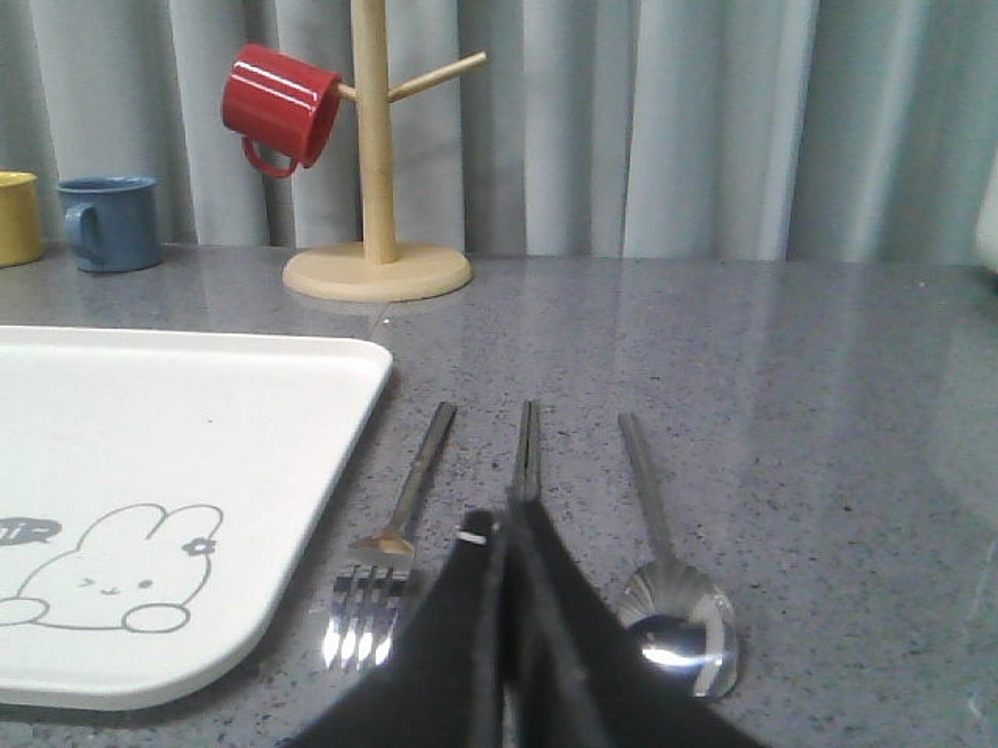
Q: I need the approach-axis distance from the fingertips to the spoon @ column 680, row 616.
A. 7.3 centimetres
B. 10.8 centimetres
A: B
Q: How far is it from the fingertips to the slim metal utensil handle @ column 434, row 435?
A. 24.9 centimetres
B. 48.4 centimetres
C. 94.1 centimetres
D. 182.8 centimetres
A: A
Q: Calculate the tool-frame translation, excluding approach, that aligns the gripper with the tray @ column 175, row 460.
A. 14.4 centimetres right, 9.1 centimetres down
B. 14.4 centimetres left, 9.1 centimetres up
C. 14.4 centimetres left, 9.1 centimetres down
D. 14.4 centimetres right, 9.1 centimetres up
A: C
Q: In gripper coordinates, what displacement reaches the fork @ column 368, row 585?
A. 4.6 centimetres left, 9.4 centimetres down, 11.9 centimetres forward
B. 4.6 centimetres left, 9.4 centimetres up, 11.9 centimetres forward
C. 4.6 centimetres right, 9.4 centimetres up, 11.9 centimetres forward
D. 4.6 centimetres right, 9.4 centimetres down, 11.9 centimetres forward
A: A
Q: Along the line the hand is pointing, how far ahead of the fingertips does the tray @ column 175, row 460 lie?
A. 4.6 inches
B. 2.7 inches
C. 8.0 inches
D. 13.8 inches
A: C
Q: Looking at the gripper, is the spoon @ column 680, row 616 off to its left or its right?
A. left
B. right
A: B
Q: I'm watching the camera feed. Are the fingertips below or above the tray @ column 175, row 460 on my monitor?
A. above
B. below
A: B
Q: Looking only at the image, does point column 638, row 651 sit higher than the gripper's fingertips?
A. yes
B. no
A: B
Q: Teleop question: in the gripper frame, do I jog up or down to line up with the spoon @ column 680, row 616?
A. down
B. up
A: A
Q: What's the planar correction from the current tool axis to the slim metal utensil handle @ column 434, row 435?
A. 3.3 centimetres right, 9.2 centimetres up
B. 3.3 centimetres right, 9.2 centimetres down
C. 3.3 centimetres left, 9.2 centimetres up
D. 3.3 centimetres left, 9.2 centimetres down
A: D
